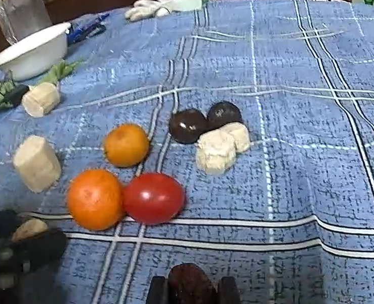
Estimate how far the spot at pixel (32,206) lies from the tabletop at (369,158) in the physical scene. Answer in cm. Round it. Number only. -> 24
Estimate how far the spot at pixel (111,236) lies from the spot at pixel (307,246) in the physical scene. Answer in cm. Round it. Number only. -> 11
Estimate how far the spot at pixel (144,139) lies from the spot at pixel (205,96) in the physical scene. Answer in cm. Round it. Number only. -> 9
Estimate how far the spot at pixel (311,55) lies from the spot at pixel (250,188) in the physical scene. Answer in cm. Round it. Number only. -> 21
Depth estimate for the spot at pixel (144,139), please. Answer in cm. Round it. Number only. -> 21
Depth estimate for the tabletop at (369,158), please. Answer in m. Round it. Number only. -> 0.18
